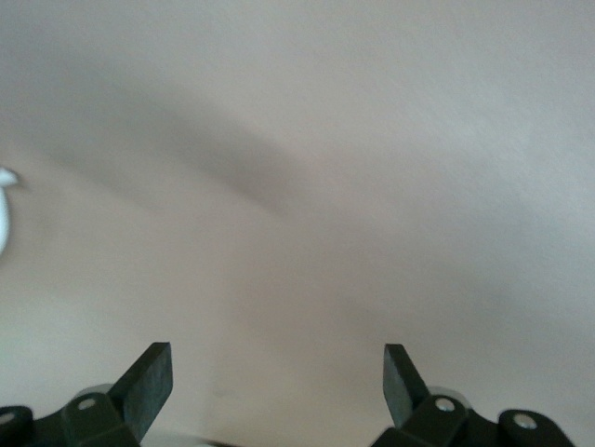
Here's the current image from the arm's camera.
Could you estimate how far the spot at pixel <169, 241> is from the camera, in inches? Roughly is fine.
About 12 in.
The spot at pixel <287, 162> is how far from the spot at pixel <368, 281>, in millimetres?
About 118 mm.
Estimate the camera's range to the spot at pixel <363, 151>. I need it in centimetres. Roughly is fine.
About 25 cm.
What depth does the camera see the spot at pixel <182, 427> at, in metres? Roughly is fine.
About 0.39 m.
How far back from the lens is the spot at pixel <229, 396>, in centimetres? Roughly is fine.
About 36 cm.
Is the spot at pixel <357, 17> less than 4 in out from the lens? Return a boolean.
False
